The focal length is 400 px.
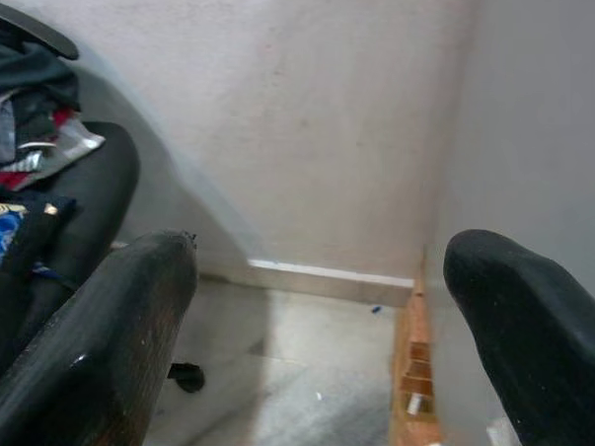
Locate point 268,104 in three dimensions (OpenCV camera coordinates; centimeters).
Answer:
(-4.7, -19.5, 66.4)

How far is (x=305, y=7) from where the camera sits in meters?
0.550

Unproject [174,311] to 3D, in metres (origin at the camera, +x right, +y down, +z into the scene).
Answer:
(-0.027, 0.019, 0.087)

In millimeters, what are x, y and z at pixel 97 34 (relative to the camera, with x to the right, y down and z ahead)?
(-321, -302, 646)

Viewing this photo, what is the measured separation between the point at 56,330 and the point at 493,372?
0.082 meters

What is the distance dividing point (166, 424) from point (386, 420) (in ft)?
1.414

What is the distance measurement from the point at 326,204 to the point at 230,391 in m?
0.430

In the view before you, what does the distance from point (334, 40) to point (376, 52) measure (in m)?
0.062

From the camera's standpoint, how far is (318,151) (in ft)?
2.317

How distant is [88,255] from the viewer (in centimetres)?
51.5

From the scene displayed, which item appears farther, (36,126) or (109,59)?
(109,59)

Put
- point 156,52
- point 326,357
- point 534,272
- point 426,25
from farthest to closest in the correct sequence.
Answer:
point 326,357
point 156,52
point 426,25
point 534,272

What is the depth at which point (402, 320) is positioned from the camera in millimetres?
875

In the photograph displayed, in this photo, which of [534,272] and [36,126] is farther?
[36,126]

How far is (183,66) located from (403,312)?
0.674m

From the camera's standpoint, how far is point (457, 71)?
0.557 metres

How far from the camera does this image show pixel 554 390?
65 mm

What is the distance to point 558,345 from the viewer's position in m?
0.063

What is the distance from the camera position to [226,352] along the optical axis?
88.0 cm

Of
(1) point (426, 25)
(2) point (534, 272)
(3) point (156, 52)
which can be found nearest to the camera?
(2) point (534, 272)

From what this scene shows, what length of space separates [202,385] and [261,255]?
0.990ft

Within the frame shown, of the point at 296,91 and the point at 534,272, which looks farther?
the point at 296,91

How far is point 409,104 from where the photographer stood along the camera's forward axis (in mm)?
606
